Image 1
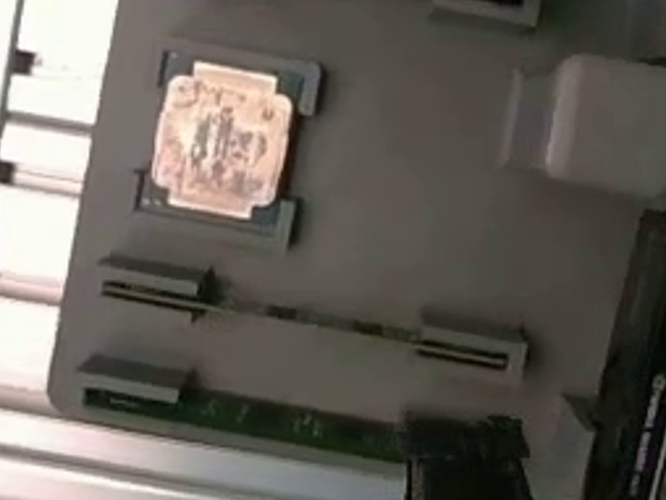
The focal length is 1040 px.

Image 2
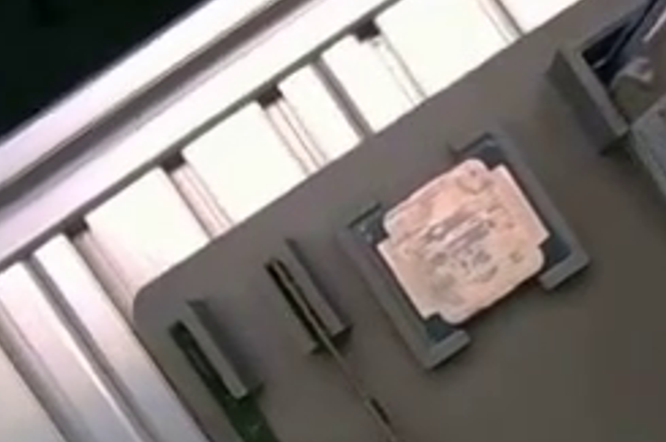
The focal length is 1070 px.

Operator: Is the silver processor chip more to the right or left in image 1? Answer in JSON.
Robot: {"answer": "left"}
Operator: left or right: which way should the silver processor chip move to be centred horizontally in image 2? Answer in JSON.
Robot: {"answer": "left"}
